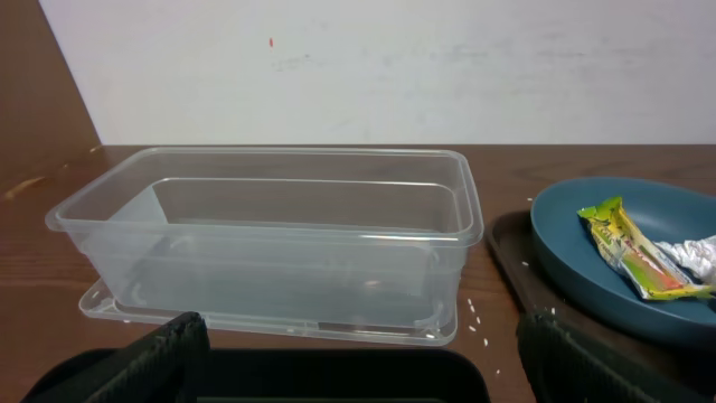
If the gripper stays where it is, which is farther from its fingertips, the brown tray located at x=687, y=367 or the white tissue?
white tissue
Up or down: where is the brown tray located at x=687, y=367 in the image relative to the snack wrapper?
down
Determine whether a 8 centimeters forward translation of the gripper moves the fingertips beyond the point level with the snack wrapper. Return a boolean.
false
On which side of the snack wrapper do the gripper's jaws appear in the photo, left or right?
left
